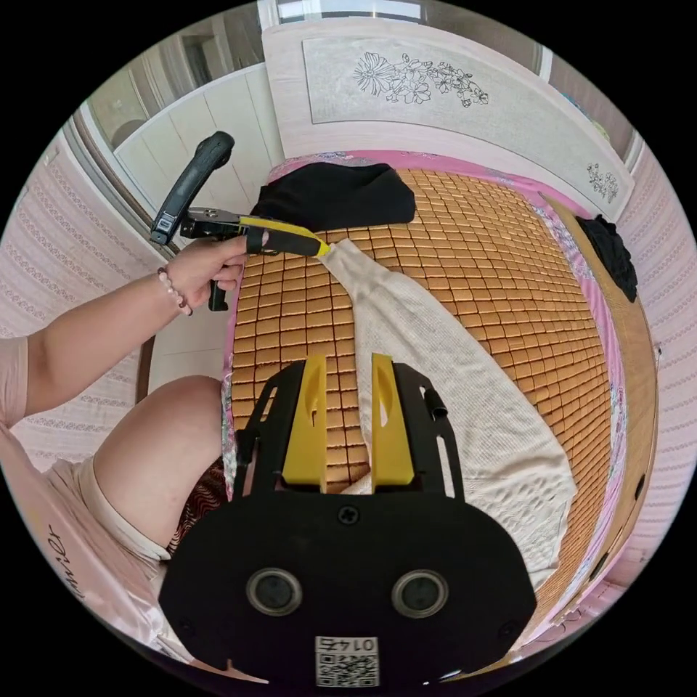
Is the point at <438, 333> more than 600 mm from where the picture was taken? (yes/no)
No.

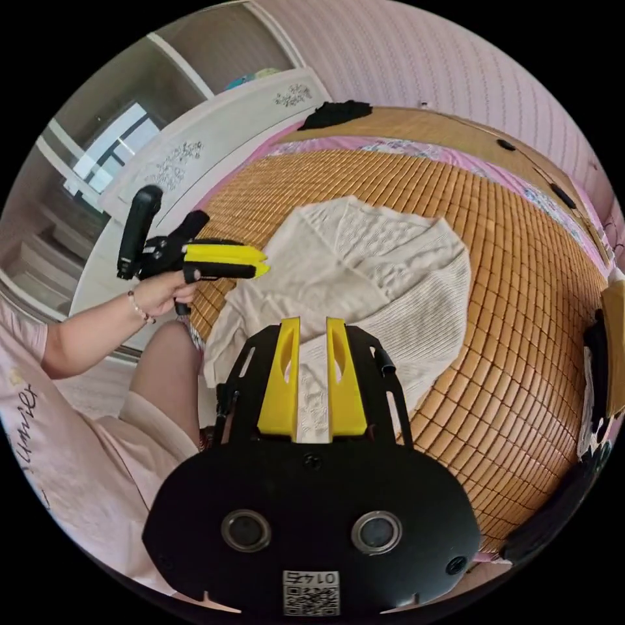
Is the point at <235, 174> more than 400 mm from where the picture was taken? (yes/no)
Yes.

